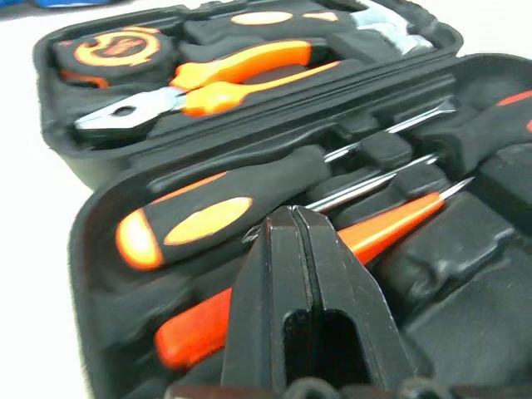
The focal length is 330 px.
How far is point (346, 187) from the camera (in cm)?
13.5
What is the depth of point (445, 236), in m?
0.11
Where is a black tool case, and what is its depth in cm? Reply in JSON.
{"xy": [440, 323], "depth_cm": 10.9}
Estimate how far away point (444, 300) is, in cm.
11.4
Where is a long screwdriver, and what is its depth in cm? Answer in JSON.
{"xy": [176, 226], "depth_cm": 11.6}
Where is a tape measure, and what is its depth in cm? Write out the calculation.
Location: (122, 56)
Endpoints: (58, 63), (173, 51)
Size in the image = √((173 - 58)² + (63 - 51)²) = 116 px
Actual size ≈ 5.9 cm
Distance from the camera = focal length × actual size / size in the image = 330 × 5.9 / 116 = 16.8 cm
